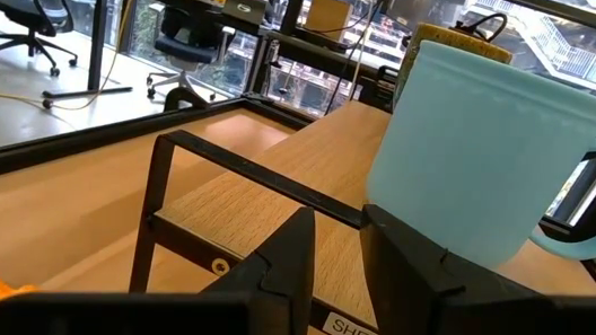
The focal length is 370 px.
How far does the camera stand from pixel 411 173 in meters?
0.186

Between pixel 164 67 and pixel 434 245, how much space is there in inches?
137.00

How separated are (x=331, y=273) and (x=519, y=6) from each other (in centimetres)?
295.5

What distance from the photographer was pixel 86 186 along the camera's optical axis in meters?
0.396

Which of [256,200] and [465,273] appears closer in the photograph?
[465,273]

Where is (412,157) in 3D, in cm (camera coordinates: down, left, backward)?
(-0.5, -5.8, -18.5)

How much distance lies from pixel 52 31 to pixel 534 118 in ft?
10.614

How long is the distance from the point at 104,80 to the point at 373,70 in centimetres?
244.7

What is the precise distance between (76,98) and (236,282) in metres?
2.885

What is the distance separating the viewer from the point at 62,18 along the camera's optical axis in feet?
8.712

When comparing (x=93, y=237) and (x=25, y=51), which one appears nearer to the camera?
(x=93, y=237)

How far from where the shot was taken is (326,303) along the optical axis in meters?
0.129

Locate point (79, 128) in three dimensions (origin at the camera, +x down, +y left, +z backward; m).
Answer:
(-0.236, 1.300, -2.177)

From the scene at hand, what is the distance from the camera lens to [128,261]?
322 millimetres

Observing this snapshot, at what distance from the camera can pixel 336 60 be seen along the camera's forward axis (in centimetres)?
107.1

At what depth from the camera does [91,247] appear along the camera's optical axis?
1.062ft

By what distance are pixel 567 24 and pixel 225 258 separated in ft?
10.043

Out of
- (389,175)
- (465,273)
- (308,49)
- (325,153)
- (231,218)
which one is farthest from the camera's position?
(308,49)

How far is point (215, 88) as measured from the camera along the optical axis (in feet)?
10.537

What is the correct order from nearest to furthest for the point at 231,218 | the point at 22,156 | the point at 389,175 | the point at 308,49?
the point at 231,218
the point at 389,175
the point at 22,156
the point at 308,49

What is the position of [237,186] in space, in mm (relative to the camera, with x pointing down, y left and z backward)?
(10, 30, -184)

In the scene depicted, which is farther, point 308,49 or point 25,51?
point 25,51

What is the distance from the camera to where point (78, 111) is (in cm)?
235.3
